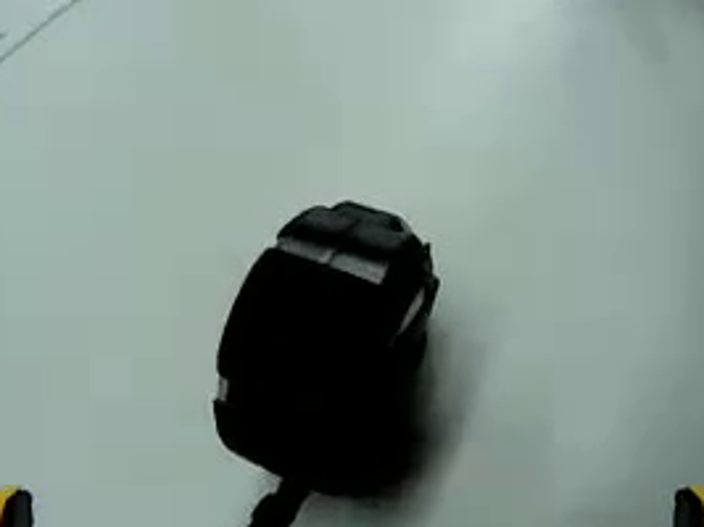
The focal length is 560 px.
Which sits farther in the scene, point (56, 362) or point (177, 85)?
point (177, 85)

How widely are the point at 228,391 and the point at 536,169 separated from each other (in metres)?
0.208

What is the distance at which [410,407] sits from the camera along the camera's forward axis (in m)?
0.214

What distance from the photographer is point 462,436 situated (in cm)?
20.7

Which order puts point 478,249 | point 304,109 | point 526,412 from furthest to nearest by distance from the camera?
point 304,109 > point 478,249 > point 526,412

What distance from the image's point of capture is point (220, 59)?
1.178ft

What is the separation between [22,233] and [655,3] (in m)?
0.500

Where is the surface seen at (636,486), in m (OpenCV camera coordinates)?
(0.112, 0.090, 0.188)

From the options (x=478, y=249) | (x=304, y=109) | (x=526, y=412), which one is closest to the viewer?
(x=526, y=412)

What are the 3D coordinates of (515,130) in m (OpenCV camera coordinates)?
(0.092, -0.075, 0.300)

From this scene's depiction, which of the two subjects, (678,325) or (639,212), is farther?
(639,212)

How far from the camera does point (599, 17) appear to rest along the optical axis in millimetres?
371

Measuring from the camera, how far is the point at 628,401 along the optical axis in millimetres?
208

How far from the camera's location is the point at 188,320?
244mm

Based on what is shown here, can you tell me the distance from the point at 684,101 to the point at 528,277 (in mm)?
188

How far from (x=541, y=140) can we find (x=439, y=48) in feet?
0.343

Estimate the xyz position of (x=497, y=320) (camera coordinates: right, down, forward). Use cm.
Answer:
(6.2, 2.5, 23.5)

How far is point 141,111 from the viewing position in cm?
33.2

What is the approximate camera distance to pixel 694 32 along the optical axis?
0.358 metres

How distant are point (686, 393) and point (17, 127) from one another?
1.423 ft

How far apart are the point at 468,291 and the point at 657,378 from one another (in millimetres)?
94

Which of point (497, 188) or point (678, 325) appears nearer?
point (678, 325)

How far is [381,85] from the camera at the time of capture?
1.081ft
